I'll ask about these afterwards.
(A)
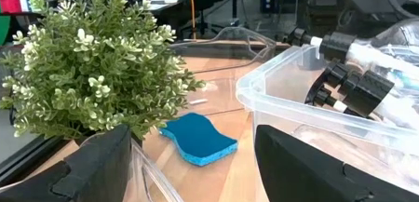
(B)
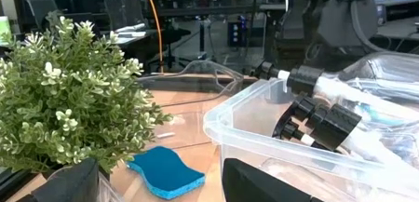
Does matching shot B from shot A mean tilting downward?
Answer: no
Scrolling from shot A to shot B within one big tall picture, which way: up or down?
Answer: up
